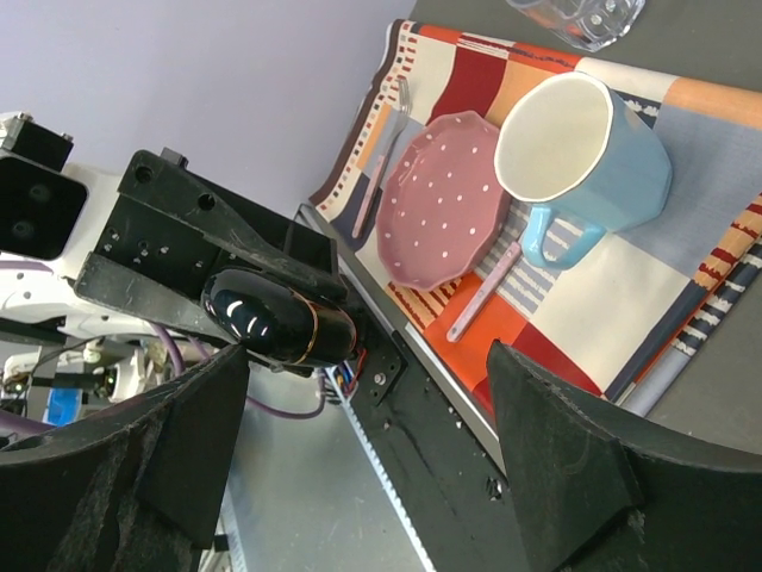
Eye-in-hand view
Operator: Estimate how far the pink dotted plate seen at (443, 211) sits to the left or right of the gripper tips. (Unit: centimeters) A rough figure will do.
Robot: right: 7 centimetres
